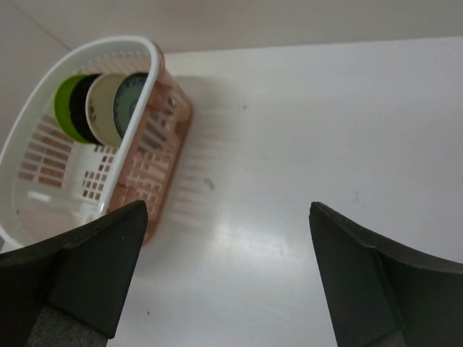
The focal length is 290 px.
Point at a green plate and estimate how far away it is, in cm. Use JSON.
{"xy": [61, 111], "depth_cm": 55.2}
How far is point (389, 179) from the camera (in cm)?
42.1
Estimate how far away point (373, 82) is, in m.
0.478
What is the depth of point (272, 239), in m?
0.461
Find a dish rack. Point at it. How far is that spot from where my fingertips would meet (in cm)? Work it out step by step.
Where the fingertips would meet: pixel (226, 208), depth: about 14.9 cm
Dish rack: pixel (60, 182), depth: about 64.1 cm
Ahead = object depth - fingertip depth = 64.1 - 14.9 = 49.2 cm
Right of the fingertips: about -39.8 cm
Down from the fingertips: about 0.6 cm
Total distance = sqrt(ahead^2 + right^2 + down^2) = sqrt(49.2^2 + (-39.8)^2 + 0.6^2) = 63.3 cm
